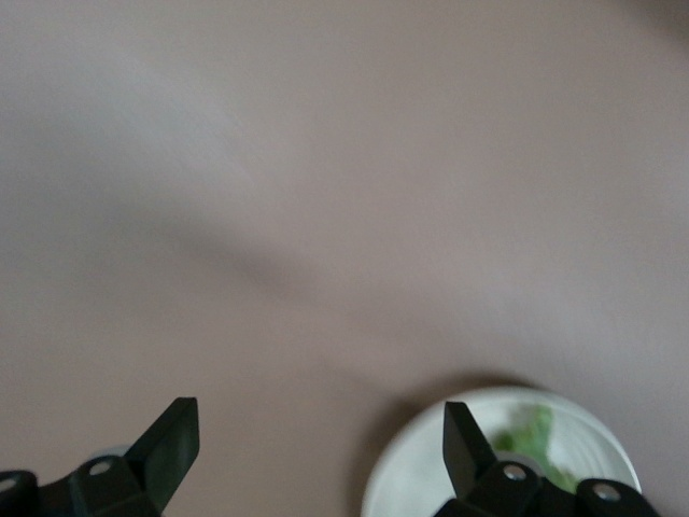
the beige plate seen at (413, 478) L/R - right
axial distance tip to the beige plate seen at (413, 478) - 12 centimeters
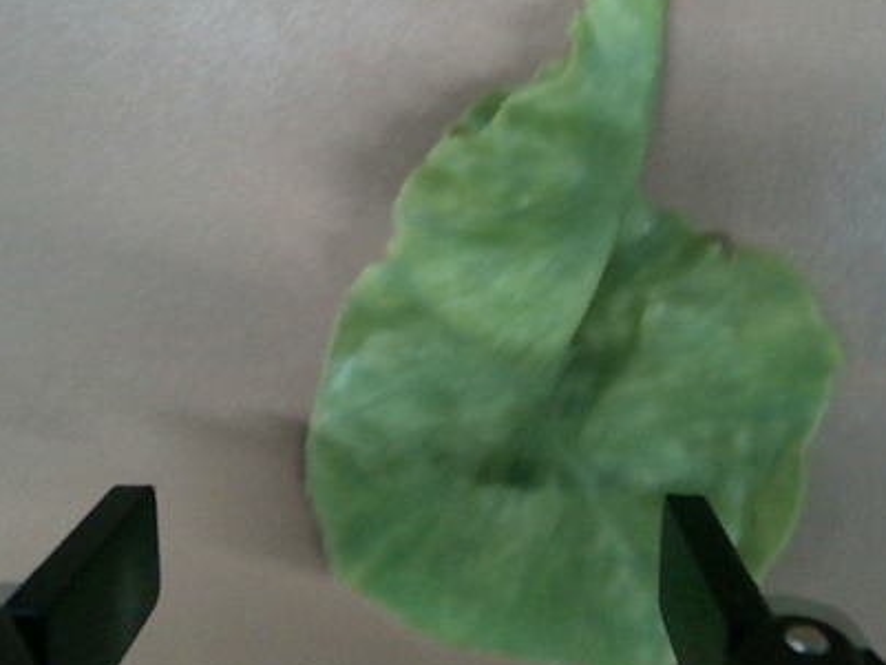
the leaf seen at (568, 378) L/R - right
